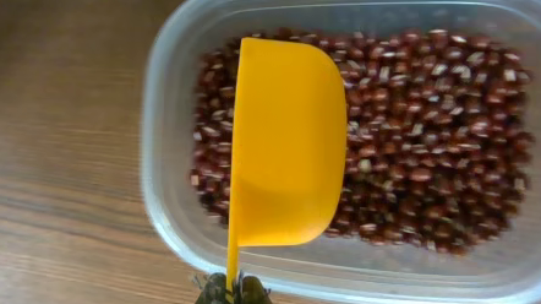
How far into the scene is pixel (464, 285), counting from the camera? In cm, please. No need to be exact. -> 14 cm
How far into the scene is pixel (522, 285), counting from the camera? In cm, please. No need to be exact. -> 14 cm
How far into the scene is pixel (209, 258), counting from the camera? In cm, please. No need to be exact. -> 15 cm
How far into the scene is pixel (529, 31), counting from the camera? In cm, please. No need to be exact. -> 14 cm
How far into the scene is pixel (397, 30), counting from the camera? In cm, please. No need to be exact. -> 17 cm
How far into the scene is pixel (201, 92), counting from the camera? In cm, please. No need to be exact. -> 18 cm
